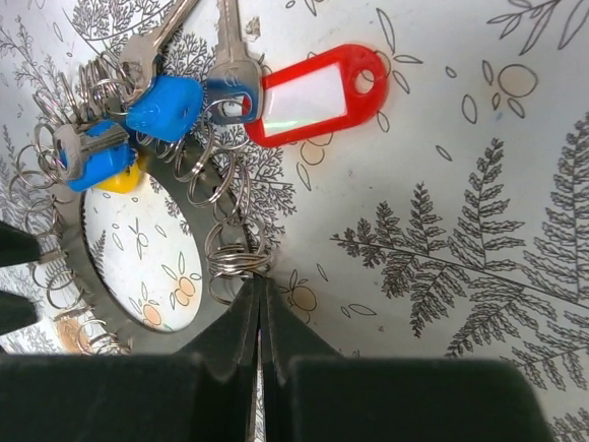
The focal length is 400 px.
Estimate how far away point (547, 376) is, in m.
0.106
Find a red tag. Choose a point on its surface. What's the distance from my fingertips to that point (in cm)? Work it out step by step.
Where the fingertips would meet: pixel (260, 286), depth ≈ 14.9 cm
Red tag: pixel (312, 98), depth ≈ 11.9 cm
Ahead = object depth - fingertip depth = 11.9 - 14.9 = -3.0 cm
Right of the fingertips ≈ 1.6 cm
Down from the fingertips ≈ -6.0 cm
Distance = √(ahead² + right² + down²) = √((-3.0)² + 1.6² + (-6.0)²) = 6.9 cm
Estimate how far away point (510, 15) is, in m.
0.087
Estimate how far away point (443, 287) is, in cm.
11.5
